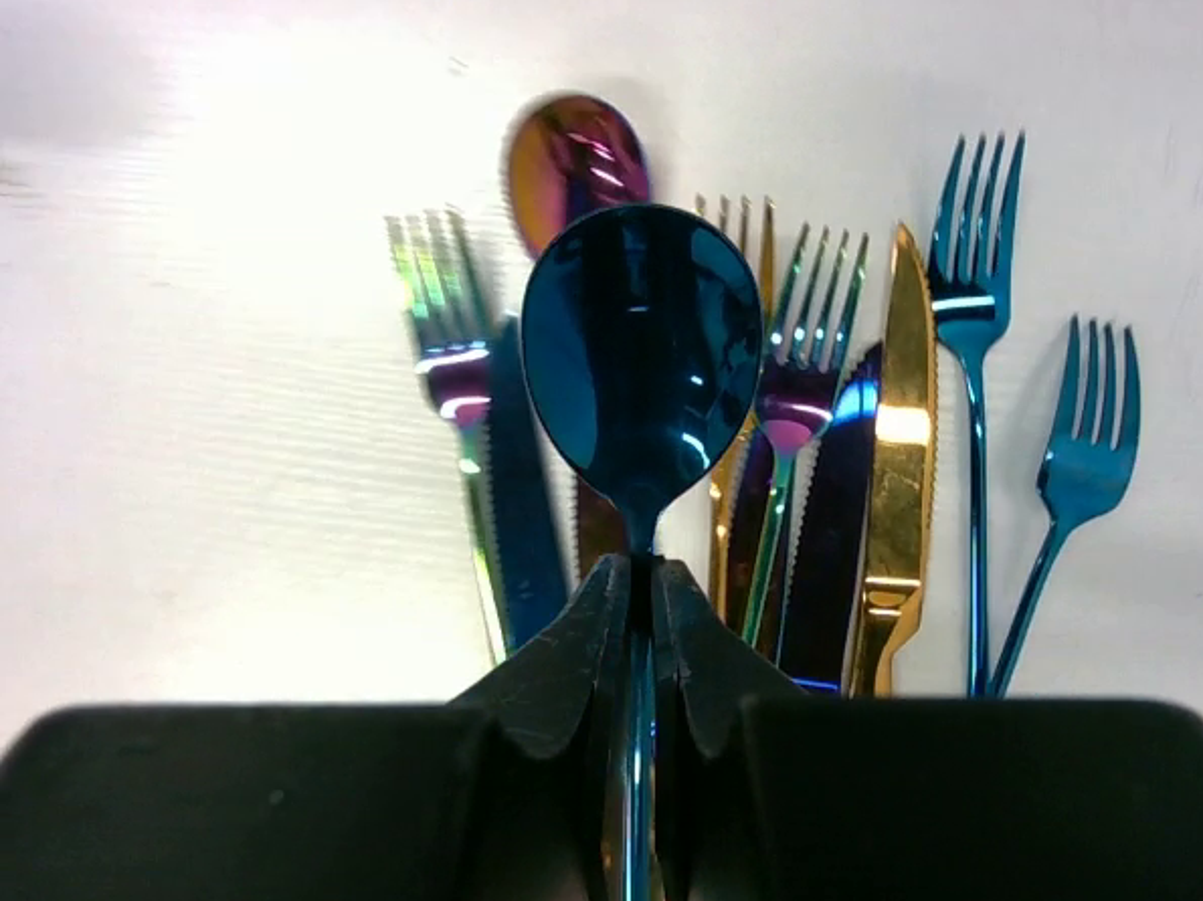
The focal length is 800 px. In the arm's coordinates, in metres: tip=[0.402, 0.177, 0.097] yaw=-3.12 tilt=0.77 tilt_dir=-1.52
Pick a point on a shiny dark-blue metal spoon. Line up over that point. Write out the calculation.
Shiny dark-blue metal spoon: at (643, 366)
Spot straight below the gripper: (640, 574)
Error right in the picture ≈ 0.002 m
Error up in the picture ≈ 0.039 m
Picture right, in the arm's axes = (cos(yaw), sin(yaw)) = (cos(-3.12), sin(-3.12)) = (-1.000, -0.022)
Picture up, in the arm's axes = (-sin(yaw), cos(yaw)) = (0.022, -1.000)
Move = error right × picture right + error up × picture up = 0.002 × (-1.000, -0.022) + 0.039 × (0.022, -1.000) = (-0.001, -0.039) m
New position = tip + move = (0.402, 0.177) + (-0.001, -0.039) = (0.401, 0.138) m
Distance to move = √((-0.001)² + (-0.039)²) = 0.039 m
Lined up already (within 0.02 m)? 0.039 ≥ 0.02, so no
